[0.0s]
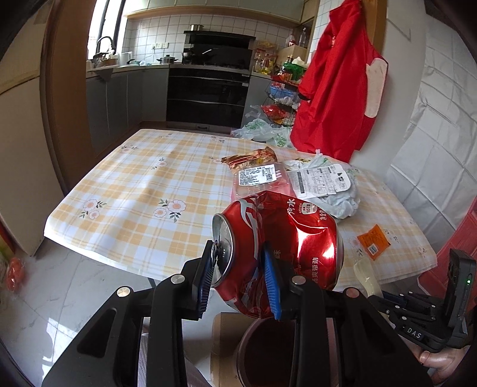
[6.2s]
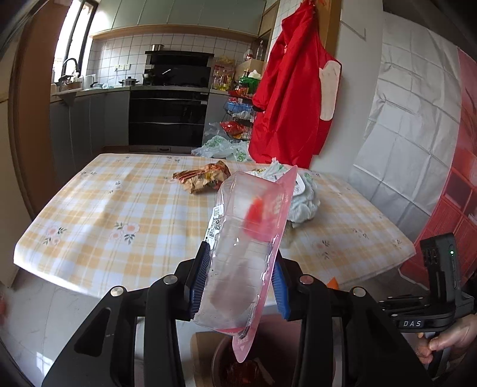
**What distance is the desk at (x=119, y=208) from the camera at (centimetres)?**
37.1 centimeters

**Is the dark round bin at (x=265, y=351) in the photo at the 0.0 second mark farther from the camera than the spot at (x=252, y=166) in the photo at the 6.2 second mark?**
no

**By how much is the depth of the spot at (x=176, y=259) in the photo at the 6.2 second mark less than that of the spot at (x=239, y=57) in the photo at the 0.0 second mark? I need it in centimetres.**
152.2 centimeters

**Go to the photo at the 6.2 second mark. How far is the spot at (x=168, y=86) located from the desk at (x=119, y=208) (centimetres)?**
177.3 centimeters

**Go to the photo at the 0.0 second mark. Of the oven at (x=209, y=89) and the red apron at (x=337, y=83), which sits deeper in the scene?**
the oven

